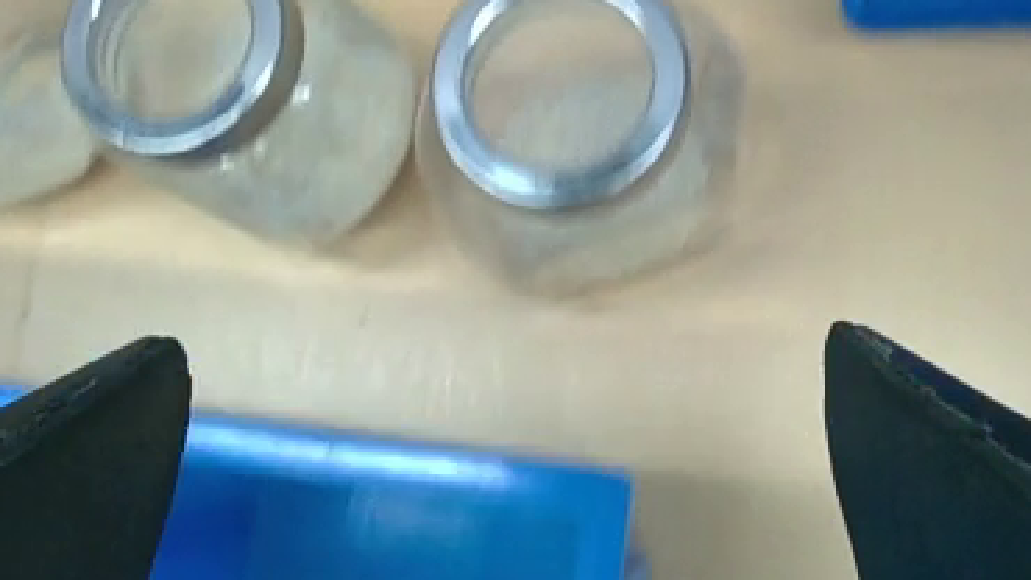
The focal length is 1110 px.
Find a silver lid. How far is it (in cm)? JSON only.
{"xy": [525, 185], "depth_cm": 28.1}
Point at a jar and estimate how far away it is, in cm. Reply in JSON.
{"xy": [221, 68], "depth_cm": 31.0}
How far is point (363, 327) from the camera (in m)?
0.390
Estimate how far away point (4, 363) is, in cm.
41.1
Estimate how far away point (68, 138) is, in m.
0.407
